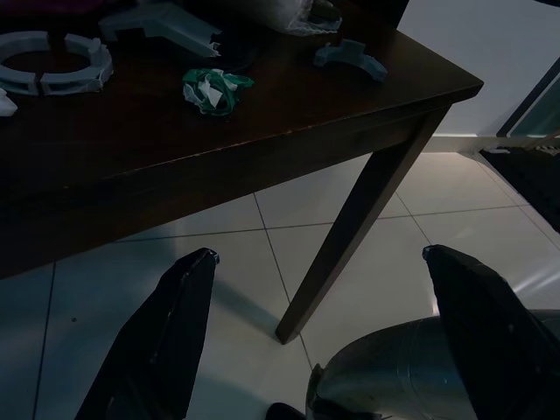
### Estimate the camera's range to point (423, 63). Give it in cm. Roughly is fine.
42 cm

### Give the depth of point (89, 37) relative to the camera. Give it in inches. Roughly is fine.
10 in

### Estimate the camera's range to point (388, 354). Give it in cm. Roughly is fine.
33 cm

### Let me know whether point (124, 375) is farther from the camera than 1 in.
yes

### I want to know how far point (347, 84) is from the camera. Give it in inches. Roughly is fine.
13 in

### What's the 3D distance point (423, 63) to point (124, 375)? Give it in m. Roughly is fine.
0.45 m

